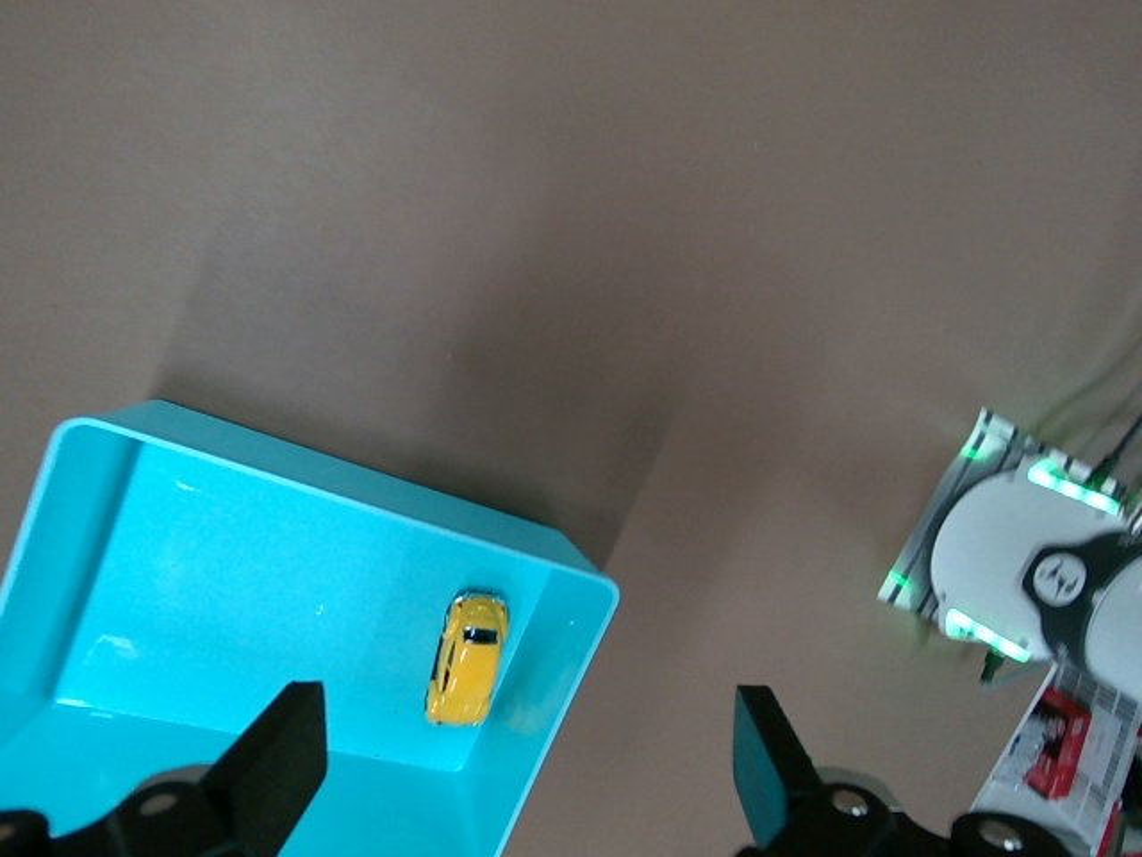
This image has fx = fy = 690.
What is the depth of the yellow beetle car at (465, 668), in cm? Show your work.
Physical span ≈ 10.0 cm
Endpoints: (452, 724), (483, 595)
Apparent span = √((483 − 452)² + (724 − 595)²) = 133 px
Depth = focal length × physical span ÷ apparent span = 690 × 10.0 ÷ 133 = 51.9 cm
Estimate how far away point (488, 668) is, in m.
0.507
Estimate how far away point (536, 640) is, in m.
0.521
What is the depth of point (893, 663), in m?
0.661
